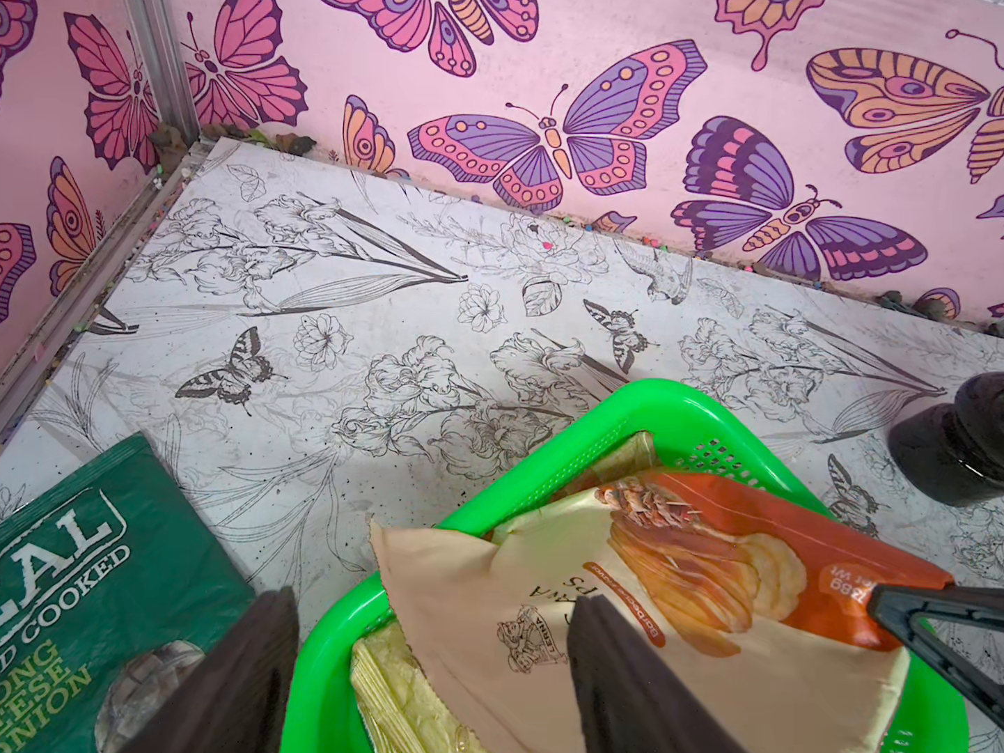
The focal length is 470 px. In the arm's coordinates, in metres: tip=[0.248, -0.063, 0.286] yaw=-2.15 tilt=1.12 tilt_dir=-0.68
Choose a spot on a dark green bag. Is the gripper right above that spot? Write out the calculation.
Dark green bag: at (7, 595)
Spot straight below the gripper: (365, 685)
Gap right in the picture ≈ -0.227 m
Gap up in the picture ≈ 0.046 m
Picture right, in the arm's axes = (cos(yaw), sin(yaw)) = (cos(-2.15), sin(-2.15)) = (-0.547, -0.837)
Picture up, in the arm's axes = (-sin(yaw), cos(yaw)) = (0.837, -0.547)
Move = gap right × picture right + gap up × picture up = -0.227 × (-0.547, -0.837) + 0.046 × (0.837, -0.547) = (0.163, 0.165) m
New position = tip + move = (0.248, -0.063) + (0.163, 0.165) = (0.411, 0.102) m
Length of the move = √(0.163² + 0.165²) = 0.232 m
Lined up (within 0.02 m)? 0.232 ≥ 0.02, so no
